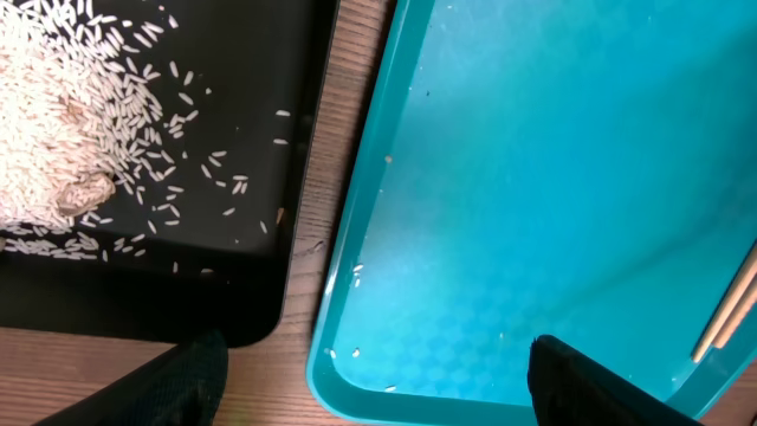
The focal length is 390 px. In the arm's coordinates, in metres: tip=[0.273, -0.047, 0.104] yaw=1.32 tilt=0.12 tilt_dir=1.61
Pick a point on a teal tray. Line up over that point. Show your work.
Teal tray: at (550, 217)
Spot straight below the gripper: (355, 198)
Error right in the image ≈ 0.110 m
Error up in the image ≈ -0.018 m
Image right, in the arm's axes = (cos(yaw), sin(yaw)) = (cos(1.32), sin(1.32)) = (0.248, 0.969)
Image up, in the arm's axes = (-sin(yaw), cos(yaw)) = (-0.969, 0.248)
Move = error right × image right + error up × image up = 0.110 × (0.248, 0.969) + (-0.018) × (-0.969, 0.248) = (0.045, 0.102) m
Goal = tip + move = (0.273, -0.047) + (0.045, 0.102) = (0.318, 0.055) m
Length of the move = √(0.045² + 0.102²) = 0.111 m
Lined up already (within 0.02 m)? 0.111 ≥ 0.02, so no
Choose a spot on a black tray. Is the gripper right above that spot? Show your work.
Black tray: at (251, 43)
Spot straight below the gripper: (355, 198)
Error right in the image ≈ -0.042 m
Error up in the image ≈ 0.069 m
Image right, in the arm's axes = (cos(yaw), sin(yaw)) = (cos(1.32), sin(1.32)) = (0.248, 0.969)
Image up, in the arm's axes = (-sin(yaw), cos(yaw)) = (-0.969, 0.248)
Move = error right × image right + error up × image up = -0.042 × (0.248, 0.969) + 0.069 × (-0.969, 0.248) = (-0.077, -0.024) m
Goal = tip + move = (0.273, -0.047) + (-0.077, -0.024) = (0.196, -0.071) m
Length of the move = √((-0.077)² + (-0.024)²) = 0.081 m
Lined up (within 0.02 m)? 0.081 ≥ 0.02, so no
